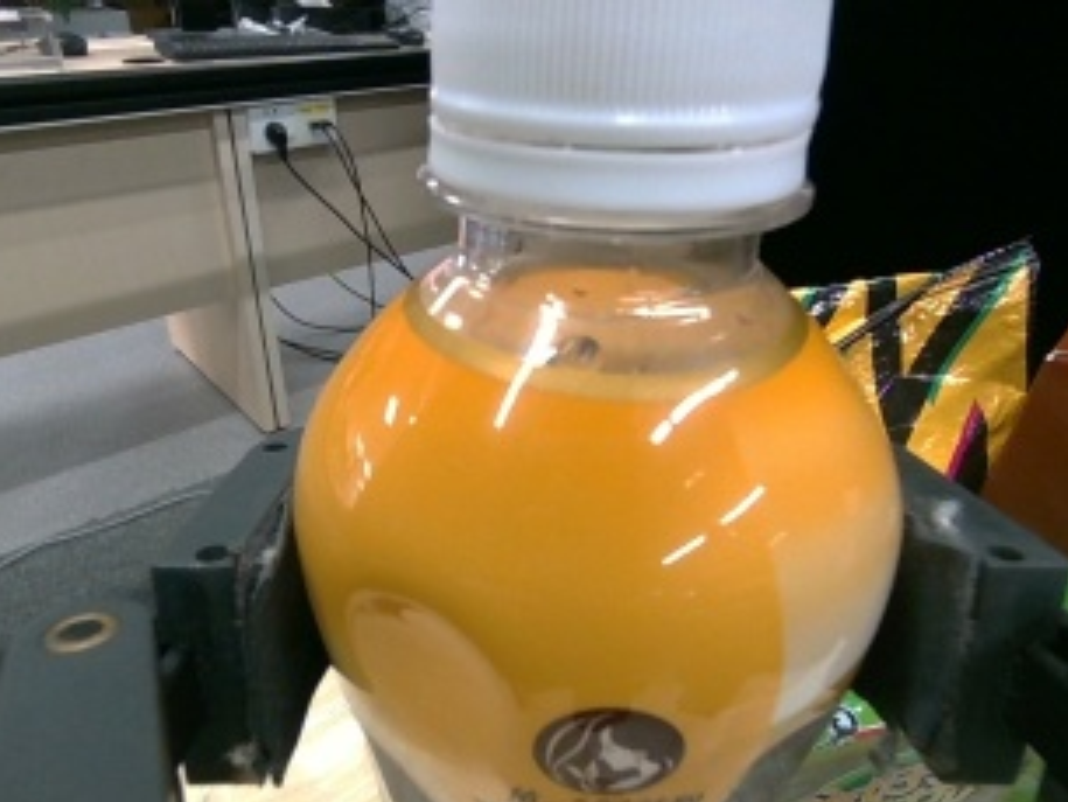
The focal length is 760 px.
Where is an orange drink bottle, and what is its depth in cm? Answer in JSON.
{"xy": [597, 509], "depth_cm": 6.0}
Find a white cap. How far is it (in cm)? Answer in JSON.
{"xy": [625, 85], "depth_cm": 5.7}
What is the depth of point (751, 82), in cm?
5.8
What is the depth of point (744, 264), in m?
0.068
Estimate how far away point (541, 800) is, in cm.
6.8
